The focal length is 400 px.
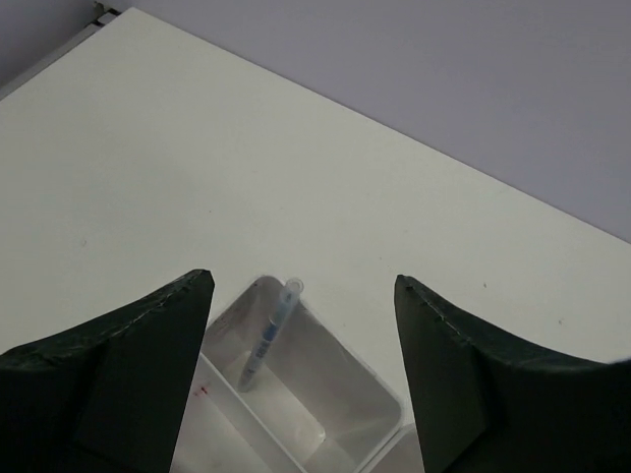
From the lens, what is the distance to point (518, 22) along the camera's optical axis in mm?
325

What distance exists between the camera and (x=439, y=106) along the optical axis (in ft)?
1.35

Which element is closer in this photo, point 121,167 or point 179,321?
point 179,321

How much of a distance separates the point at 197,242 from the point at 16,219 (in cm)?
14.2

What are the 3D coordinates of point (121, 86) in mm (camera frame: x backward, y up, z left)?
(-410, 154, 200)

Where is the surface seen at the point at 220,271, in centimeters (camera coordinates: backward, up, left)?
(-33.3, -2.9, 7.9)

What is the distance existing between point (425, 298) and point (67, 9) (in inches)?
21.91

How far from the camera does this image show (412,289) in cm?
12.4

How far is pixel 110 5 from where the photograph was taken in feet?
1.59

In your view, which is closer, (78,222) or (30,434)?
(30,434)

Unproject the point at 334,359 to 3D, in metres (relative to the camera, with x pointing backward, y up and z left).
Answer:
(-0.200, -0.062, -0.009)

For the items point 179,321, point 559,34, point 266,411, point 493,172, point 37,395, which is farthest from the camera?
point 493,172

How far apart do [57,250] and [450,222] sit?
358mm

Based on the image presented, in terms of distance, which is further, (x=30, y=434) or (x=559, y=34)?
(x=559, y=34)

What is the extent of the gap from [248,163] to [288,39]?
14.3cm

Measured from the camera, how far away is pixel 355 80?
427mm

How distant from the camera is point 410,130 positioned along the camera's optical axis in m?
0.45

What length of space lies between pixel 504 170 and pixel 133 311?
0.43m

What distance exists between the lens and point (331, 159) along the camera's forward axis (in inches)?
16.58

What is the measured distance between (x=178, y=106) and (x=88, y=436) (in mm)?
394

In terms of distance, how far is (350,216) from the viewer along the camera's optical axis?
0.39 m

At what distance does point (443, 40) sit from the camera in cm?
35.9

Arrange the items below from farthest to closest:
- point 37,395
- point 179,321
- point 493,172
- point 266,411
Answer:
point 493,172
point 266,411
point 179,321
point 37,395
